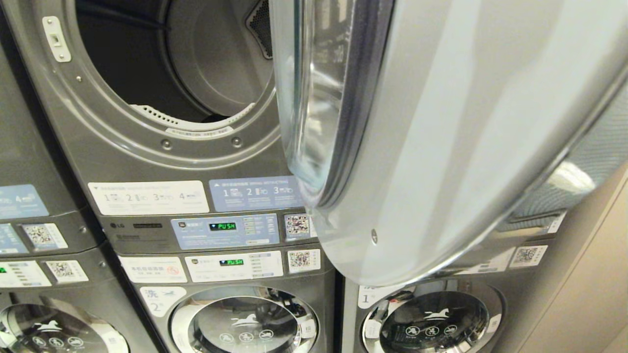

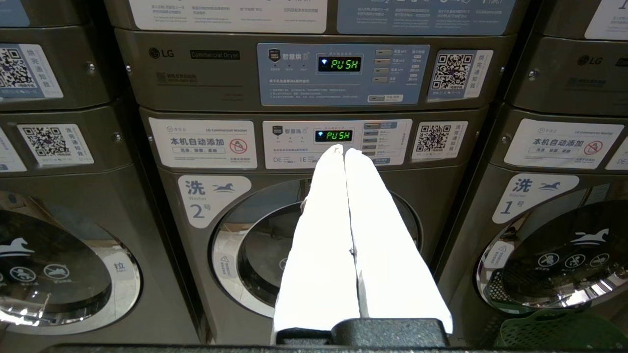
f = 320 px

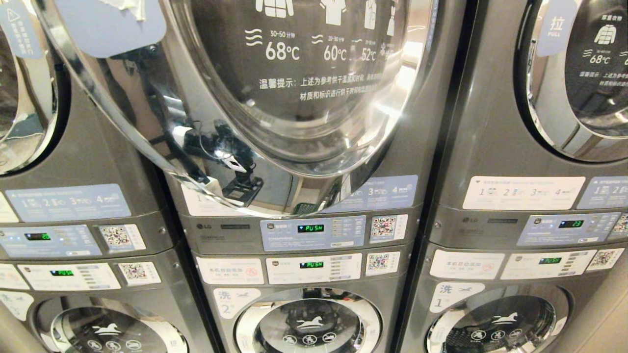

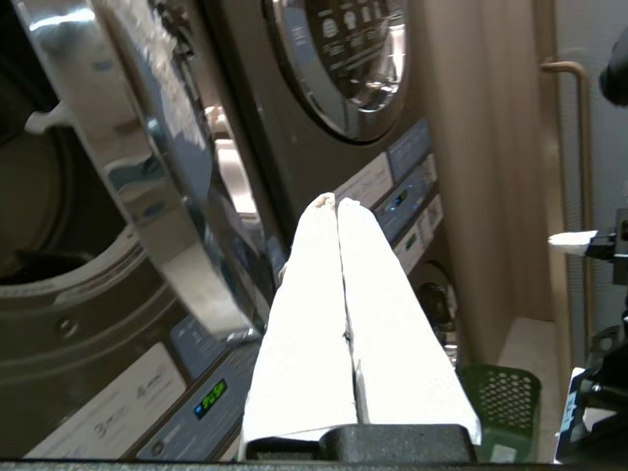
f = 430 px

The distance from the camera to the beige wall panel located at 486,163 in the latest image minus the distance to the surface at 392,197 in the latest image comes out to 0.553 m.
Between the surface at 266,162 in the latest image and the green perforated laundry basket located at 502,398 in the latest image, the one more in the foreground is the surface at 266,162 in the latest image.
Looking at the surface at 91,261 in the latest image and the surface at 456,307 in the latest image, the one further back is the surface at 456,307 in the latest image.
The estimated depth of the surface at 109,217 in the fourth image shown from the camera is 0.552 m.
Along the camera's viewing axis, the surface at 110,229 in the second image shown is 0.727 m out.
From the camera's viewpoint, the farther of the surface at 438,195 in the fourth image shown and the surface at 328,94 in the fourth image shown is the surface at 438,195 in the fourth image shown.
